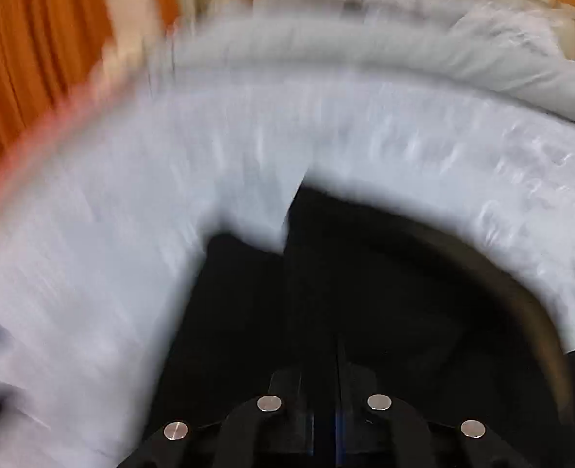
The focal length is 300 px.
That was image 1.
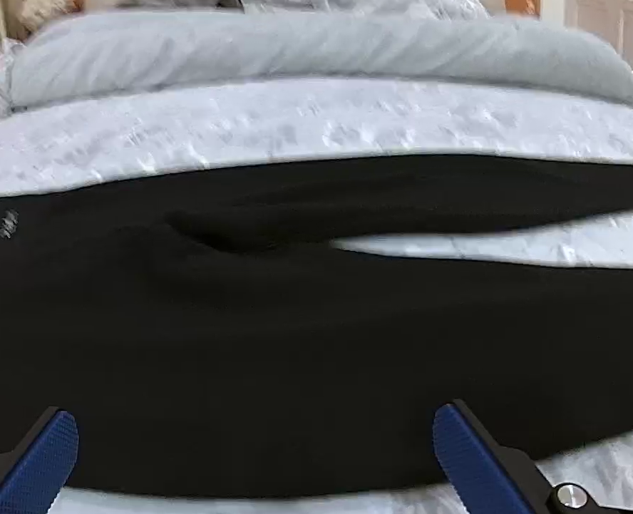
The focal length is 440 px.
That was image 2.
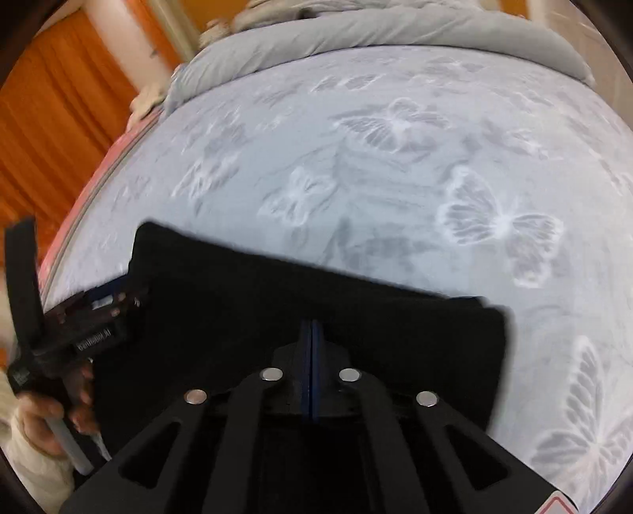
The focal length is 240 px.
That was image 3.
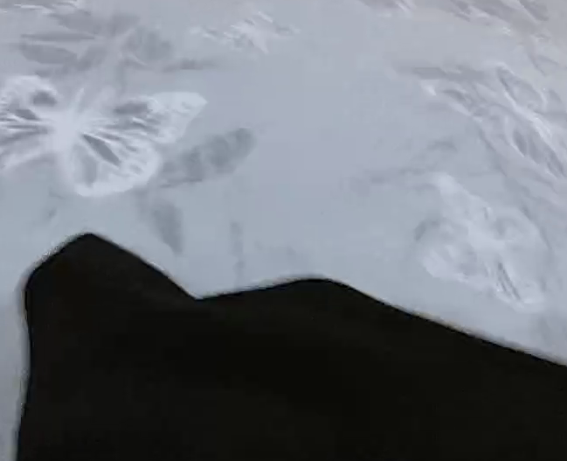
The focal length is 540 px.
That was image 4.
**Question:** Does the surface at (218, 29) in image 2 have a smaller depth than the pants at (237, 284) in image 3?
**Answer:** No.

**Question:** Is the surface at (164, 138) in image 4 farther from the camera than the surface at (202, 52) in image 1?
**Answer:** No.

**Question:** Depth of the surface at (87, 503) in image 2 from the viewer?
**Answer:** 0.181 meters.

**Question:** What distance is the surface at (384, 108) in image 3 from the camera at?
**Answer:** 0.269 meters.

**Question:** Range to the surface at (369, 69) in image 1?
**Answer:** 0.690 meters.

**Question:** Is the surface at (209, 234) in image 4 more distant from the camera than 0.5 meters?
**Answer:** No.

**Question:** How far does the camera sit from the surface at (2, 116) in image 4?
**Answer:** 0.237 meters.

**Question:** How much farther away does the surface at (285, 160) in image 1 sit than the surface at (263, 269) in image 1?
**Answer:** 0.172 meters.

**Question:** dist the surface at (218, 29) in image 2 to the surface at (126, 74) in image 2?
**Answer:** 0.244 meters.

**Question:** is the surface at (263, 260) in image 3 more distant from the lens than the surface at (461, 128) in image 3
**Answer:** No.

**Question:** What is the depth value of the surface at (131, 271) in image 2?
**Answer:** 0.310 meters.

